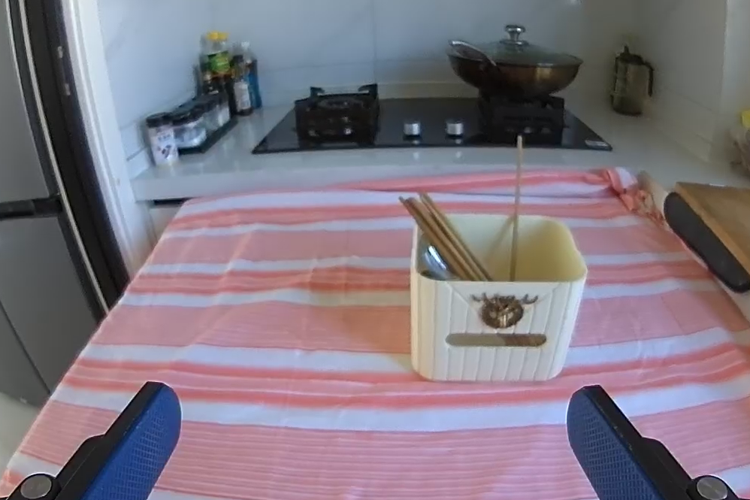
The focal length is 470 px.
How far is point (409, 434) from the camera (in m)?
0.401
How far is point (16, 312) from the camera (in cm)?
104.9
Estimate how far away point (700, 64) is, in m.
0.798
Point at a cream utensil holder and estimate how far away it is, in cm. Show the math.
Position in the image: (502, 329)
Edges: (410, 298), (581, 298)
Span in pixels = 581 - 410 = 171 px
Actual span ≈ 15.6 cm
Distance = focal length · actual span / span in pixels = 470 · 15.6 / 171 = 42.9 cm
